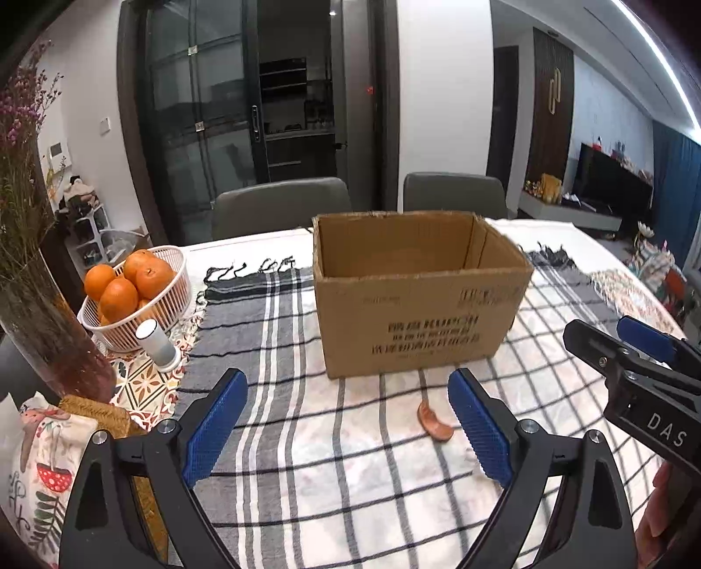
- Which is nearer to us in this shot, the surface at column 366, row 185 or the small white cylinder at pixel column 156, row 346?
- the small white cylinder at pixel column 156, row 346
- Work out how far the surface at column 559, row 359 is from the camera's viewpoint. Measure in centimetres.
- 31.2 centimetres
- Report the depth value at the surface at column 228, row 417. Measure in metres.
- 0.089 metres
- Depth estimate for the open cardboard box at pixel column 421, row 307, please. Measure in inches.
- 9.9 inches
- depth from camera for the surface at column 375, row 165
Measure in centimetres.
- 152.9 centimetres
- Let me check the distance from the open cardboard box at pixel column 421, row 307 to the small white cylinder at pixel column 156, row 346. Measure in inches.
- 13.5 inches
